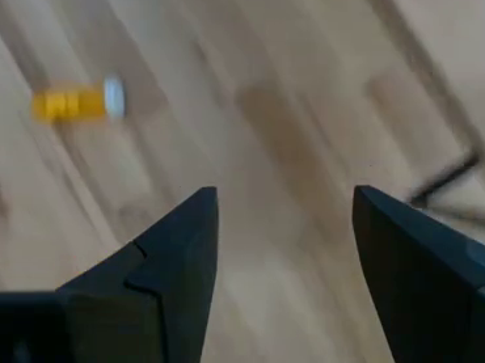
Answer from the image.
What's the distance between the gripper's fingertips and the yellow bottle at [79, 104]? 0.257 meters
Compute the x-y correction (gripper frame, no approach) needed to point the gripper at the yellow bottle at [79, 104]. left 0.142 meters / down 0.039 meters
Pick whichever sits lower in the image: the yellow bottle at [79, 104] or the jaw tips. the jaw tips
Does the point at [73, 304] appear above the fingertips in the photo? no
